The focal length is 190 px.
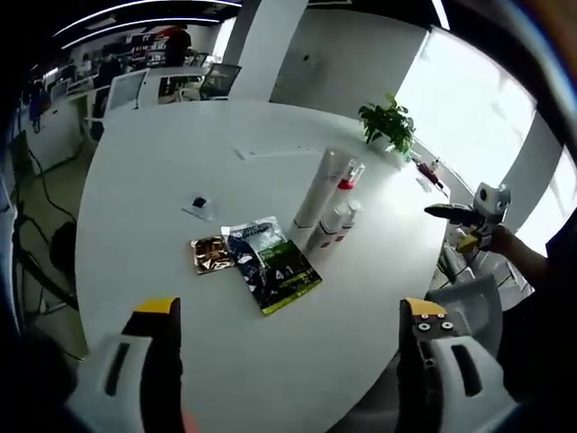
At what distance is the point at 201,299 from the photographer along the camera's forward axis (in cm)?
22.6

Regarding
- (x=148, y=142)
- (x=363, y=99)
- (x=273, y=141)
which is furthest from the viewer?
(x=363, y=99)

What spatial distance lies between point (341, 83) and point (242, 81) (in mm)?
1475

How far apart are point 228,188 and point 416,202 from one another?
765mm

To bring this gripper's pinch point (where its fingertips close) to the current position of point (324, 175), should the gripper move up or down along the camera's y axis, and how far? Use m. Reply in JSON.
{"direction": "up", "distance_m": 0.109}

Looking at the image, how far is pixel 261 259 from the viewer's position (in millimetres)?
298

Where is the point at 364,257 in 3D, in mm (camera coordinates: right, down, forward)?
(156, 88, 382)

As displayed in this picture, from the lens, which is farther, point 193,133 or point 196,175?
point 193,133

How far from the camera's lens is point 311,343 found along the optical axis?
0.231 m

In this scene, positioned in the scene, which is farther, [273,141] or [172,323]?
[273,141]

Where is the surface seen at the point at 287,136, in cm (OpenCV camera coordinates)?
(-1.9, -31.1, 69.5)

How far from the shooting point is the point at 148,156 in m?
0.377

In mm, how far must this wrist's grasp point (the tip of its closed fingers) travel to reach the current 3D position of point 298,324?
164

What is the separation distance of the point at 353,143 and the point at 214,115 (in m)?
0.718

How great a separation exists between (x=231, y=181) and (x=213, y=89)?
6.180ft

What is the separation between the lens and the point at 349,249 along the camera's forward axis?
1.261 feet

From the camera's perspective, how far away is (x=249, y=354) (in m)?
0.195

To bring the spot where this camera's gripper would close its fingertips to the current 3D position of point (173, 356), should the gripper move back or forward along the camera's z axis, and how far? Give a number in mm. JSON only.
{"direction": "back", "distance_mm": 72}

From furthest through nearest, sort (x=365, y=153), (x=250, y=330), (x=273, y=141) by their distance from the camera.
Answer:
1. (x=365, y=153)
2. (x=273, y=141)
3. (x=250, y=330)

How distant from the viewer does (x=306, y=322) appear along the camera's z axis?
0.828ft

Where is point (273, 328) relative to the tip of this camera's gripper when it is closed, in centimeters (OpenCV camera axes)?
(-2.3, 10.6, 10.7)

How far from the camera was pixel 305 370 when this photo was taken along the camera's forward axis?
0.198 metres

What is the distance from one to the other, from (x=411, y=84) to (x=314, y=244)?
271.3 centimetres

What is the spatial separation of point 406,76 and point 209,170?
2.718 meters

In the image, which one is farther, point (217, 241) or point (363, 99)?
point (363, 99)

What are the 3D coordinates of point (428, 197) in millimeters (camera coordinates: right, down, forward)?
(769, -110, 867)

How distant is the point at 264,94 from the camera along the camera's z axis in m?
2.518
